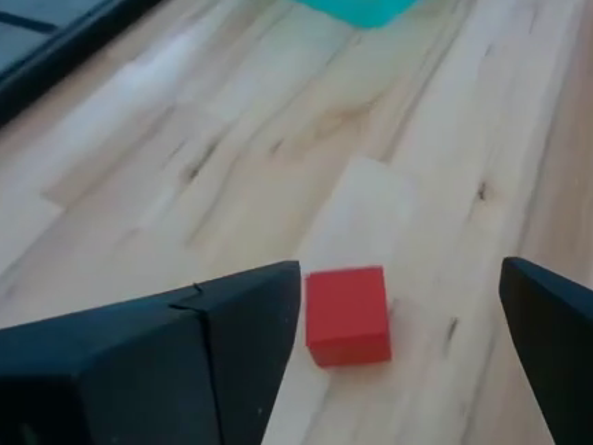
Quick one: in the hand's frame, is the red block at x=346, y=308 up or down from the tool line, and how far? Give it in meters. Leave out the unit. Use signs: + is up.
-0.038

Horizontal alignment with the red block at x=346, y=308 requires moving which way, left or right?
left

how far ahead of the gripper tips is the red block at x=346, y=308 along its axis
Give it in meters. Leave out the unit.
0.045

